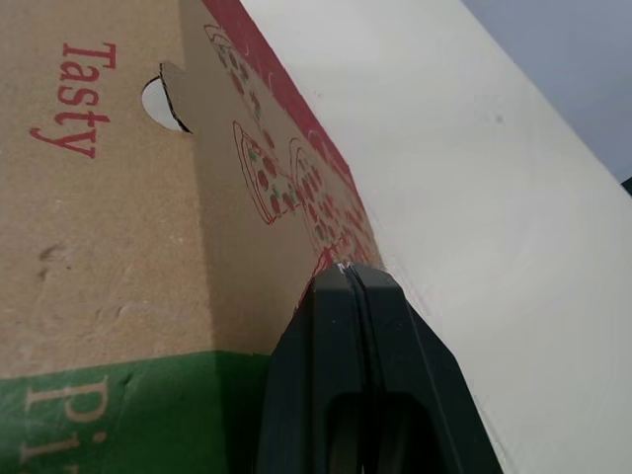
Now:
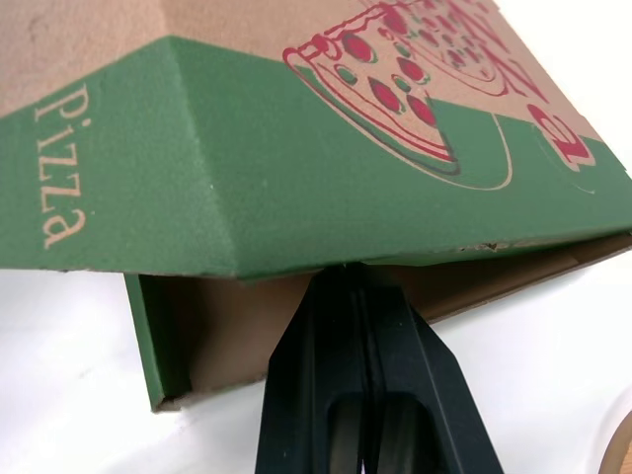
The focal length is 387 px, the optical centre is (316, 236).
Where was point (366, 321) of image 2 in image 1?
on the gripper
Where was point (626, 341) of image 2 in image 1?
out of view
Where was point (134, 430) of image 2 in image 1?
out of view
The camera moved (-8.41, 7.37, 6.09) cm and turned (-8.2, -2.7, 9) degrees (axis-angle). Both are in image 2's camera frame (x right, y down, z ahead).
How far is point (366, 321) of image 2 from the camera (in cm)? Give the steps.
Same point in image 1: it moves with the camera, so can't triangulate
Depth ≈ 7.1 cm
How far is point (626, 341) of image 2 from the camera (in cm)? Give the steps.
Same point in image 1: out of view, so can't triangulate
Depth ≈ 21.4 cm
